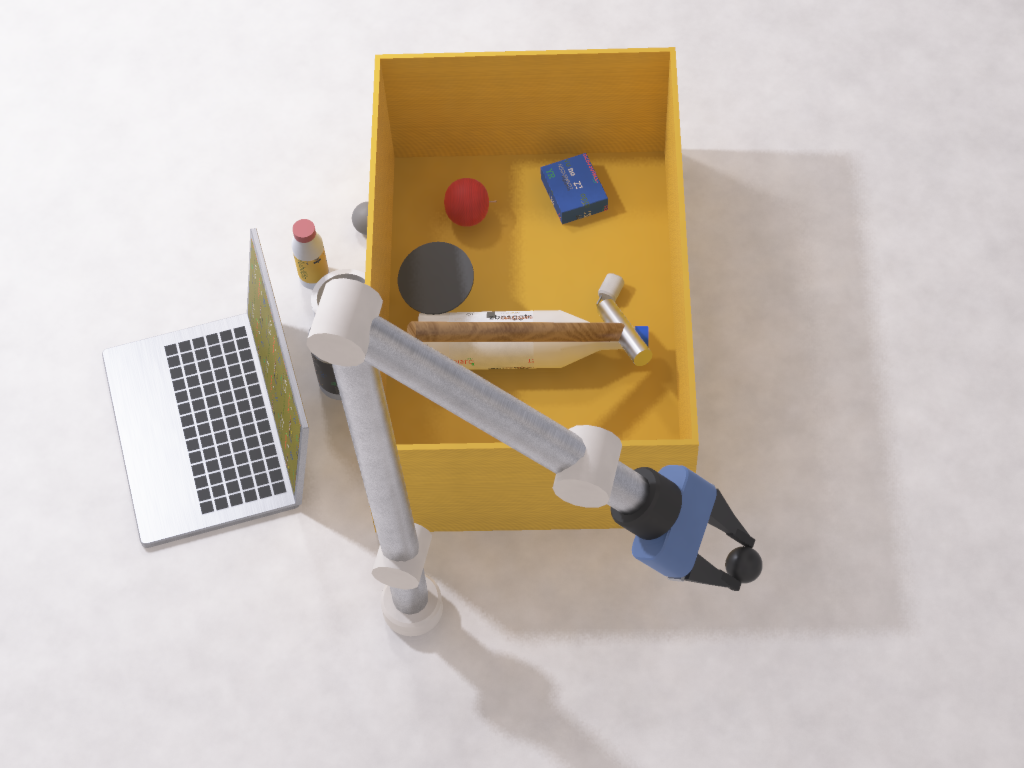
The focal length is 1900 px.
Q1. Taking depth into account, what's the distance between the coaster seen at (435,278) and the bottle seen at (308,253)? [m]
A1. 0.18 meters.

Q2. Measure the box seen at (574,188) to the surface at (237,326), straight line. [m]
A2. 0.50 meters.

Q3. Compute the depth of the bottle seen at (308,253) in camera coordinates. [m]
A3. 2.53 meters.

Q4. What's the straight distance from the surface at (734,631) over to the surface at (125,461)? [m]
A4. 0.81 meters.

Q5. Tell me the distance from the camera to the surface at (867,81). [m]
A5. 2.76 meters.

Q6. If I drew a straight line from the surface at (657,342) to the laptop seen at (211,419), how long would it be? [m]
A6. 0.60 meters.

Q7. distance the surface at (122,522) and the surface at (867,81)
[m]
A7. 1.23 meters.

